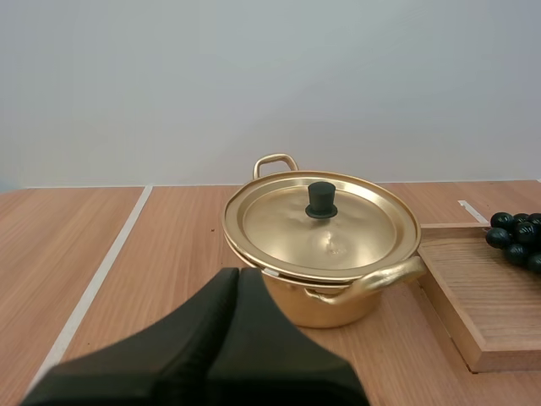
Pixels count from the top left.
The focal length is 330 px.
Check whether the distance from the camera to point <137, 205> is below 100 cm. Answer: yep
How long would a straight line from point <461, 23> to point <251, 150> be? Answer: 0.311 m
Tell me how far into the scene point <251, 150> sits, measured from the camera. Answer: 0.475 m
